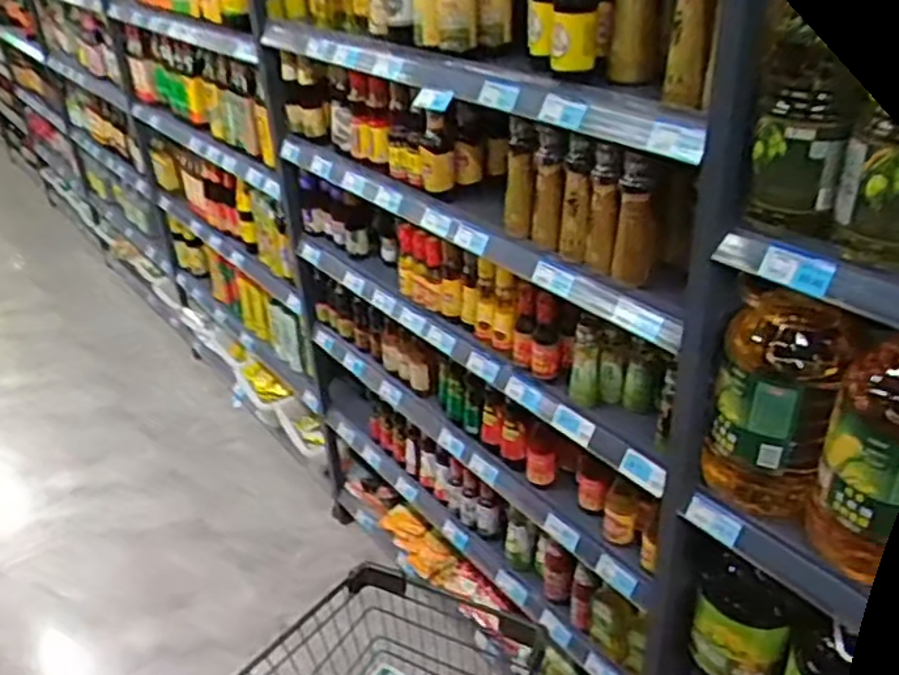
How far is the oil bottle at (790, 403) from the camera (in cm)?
99.4
